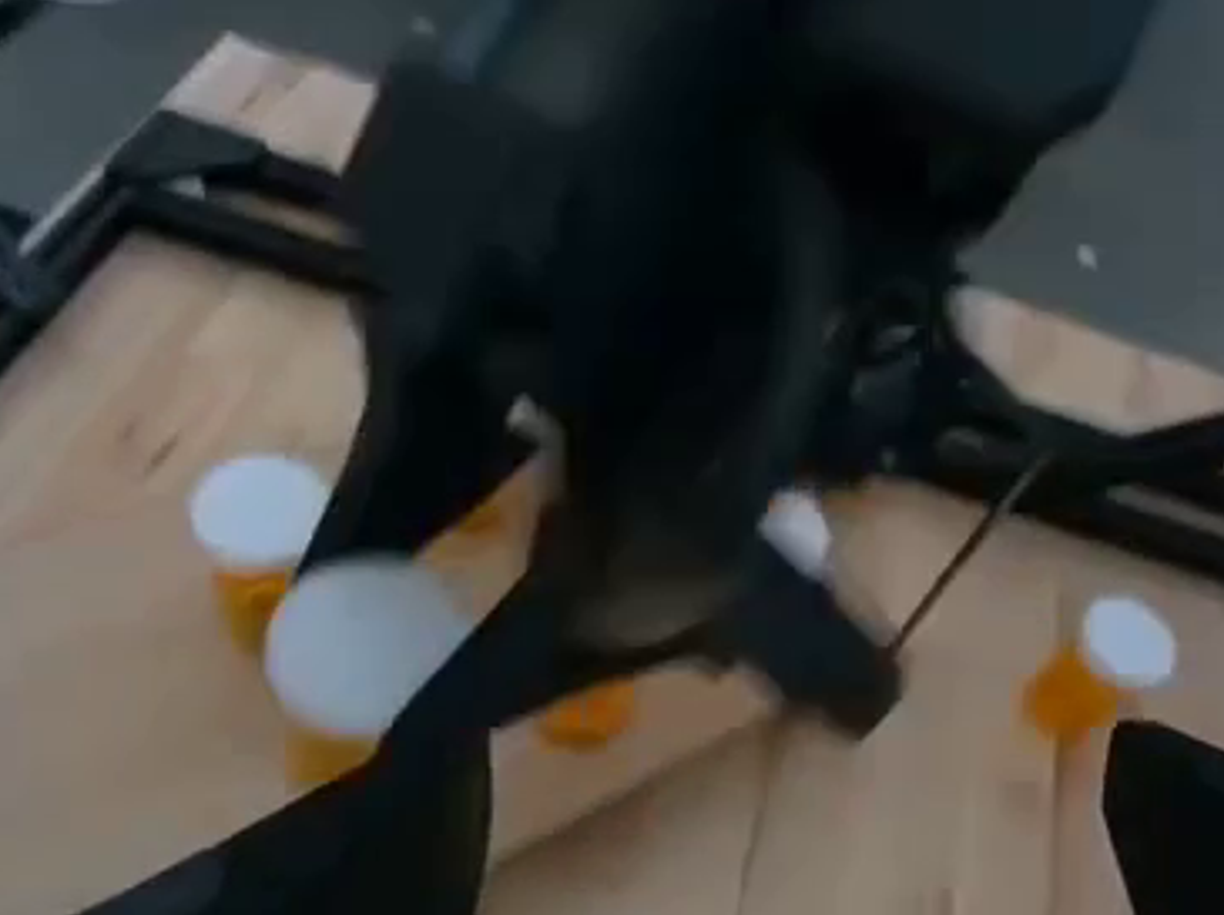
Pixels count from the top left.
Q1. For my lab report, what is the width of the white cap @ x=367, y=628, in inches?
A1. 1.9 in

